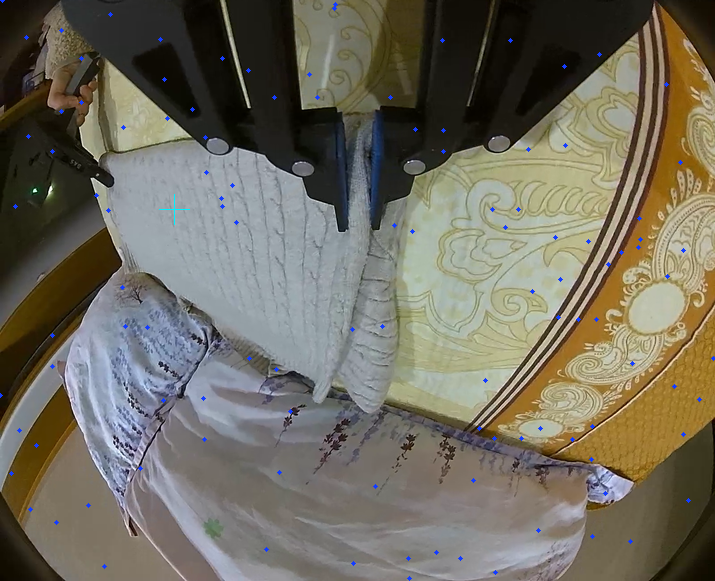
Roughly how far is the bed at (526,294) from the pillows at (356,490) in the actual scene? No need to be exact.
roughly 20 centimeters
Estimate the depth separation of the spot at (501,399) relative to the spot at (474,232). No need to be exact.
roughly 6 centimeters
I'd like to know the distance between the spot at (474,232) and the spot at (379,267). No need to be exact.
roughly 5 centimeters
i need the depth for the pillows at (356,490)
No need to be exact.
roughly 19 centimeters
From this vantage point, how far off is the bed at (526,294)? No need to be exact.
roughly 12 centimeters
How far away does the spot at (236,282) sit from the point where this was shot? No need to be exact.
roughly 21 centimeters
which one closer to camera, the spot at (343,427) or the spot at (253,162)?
the spot at (253,162)
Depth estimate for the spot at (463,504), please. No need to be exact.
roughly 17 centimeters
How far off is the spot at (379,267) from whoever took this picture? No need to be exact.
roughly 15 centimeters
